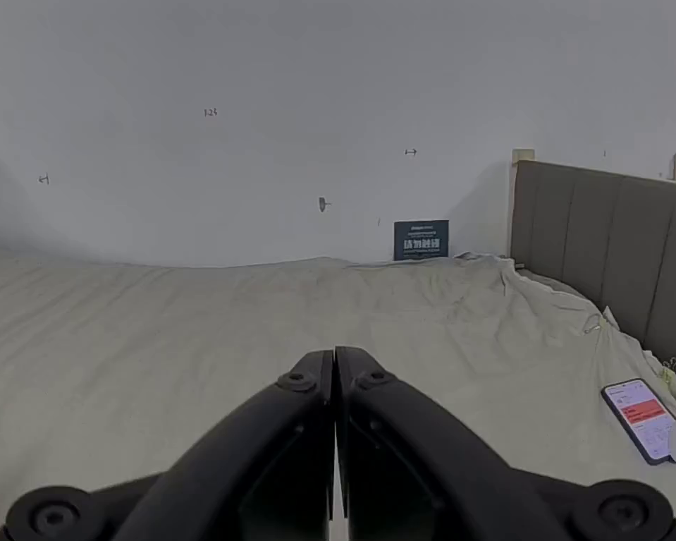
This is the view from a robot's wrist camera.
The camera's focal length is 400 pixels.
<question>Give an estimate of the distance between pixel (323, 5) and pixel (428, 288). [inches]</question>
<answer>34.1 in</answer>
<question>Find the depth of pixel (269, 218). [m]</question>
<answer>1.204 m</answer>
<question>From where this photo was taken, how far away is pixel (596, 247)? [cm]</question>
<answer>71.3 cm</answer>
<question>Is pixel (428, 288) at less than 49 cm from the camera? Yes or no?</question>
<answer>no</answer>
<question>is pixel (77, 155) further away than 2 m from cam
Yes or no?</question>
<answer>no</answer>
